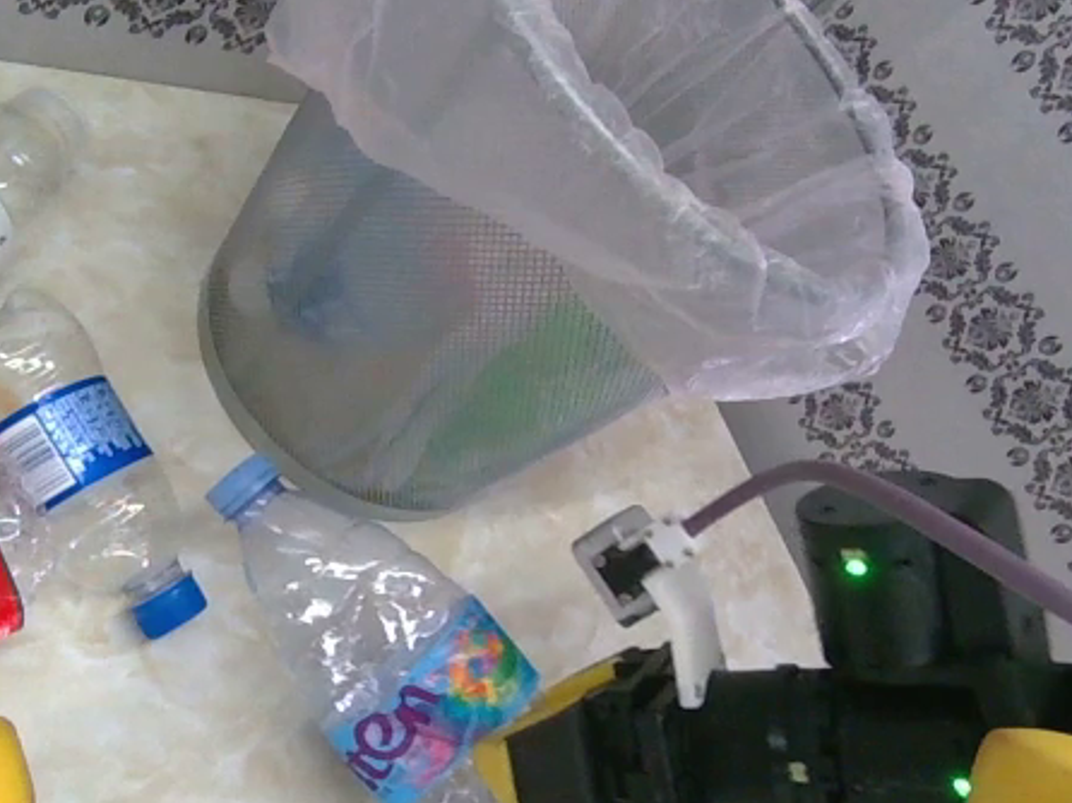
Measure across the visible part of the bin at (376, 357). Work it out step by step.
Physical span: about 32.2 cm
Edge pixels: (230, 234), (826, 41)
Span in the image = sqrt((826 - 230)^2 + (234 - 41)^2) = 626 px
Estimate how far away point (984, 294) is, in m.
0.676
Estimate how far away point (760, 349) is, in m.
0.353
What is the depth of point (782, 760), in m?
0.340
